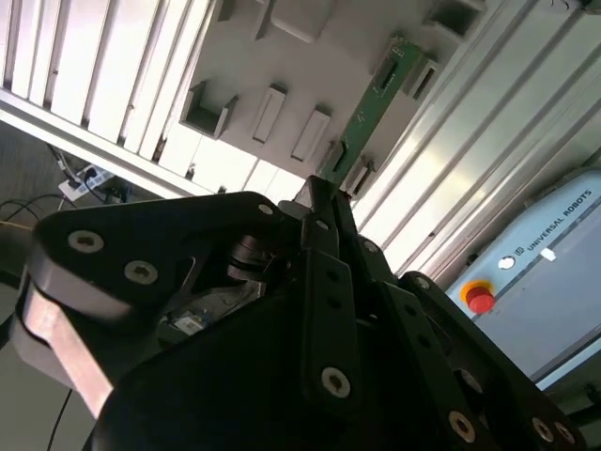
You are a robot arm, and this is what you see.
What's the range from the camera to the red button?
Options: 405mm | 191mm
405mm
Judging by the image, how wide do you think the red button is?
29mm
